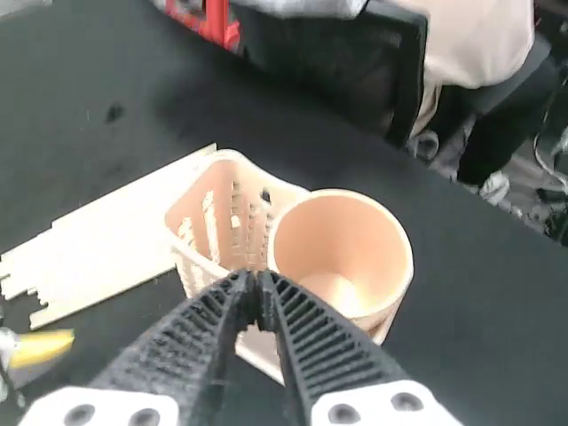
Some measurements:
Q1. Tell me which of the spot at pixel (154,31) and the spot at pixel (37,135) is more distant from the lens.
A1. The spot at pixel (154,31)

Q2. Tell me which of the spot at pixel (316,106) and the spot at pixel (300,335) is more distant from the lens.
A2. The spot at pixel (316,106)

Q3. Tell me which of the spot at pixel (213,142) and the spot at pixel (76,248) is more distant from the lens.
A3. The spot at pixel (213,142)

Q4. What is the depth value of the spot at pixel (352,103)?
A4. 538 mm

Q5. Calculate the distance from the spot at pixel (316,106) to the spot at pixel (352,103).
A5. 57 mm

